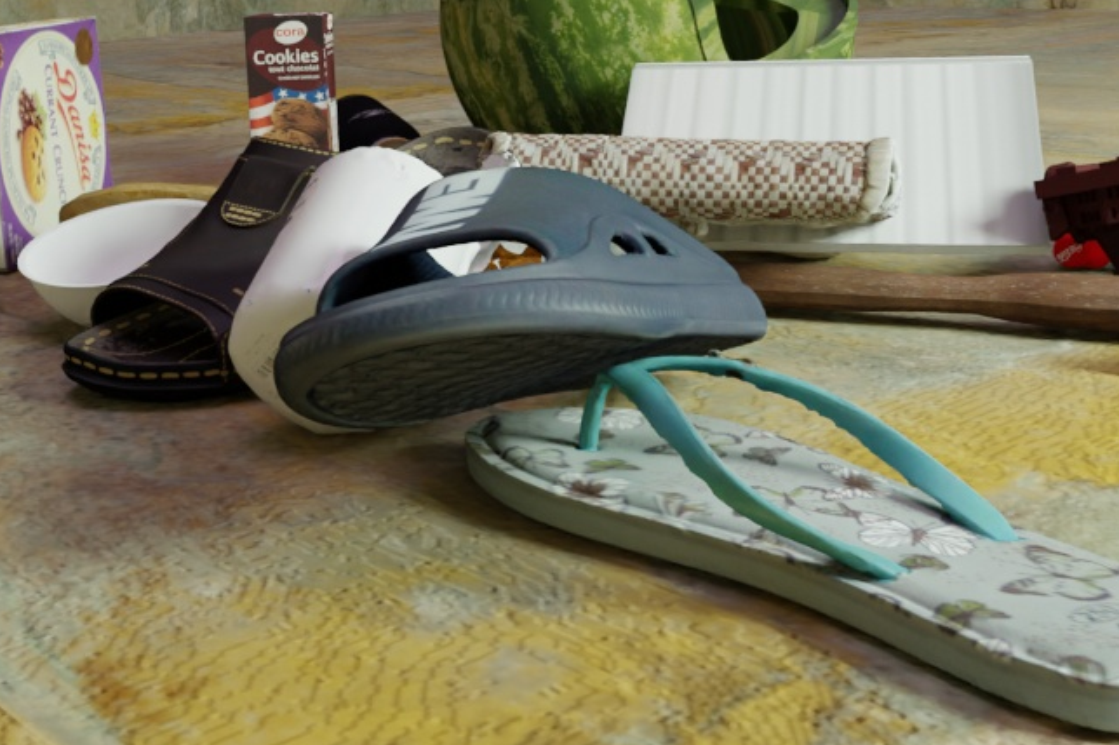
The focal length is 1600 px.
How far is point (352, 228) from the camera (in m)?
0.620
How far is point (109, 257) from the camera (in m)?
0.801
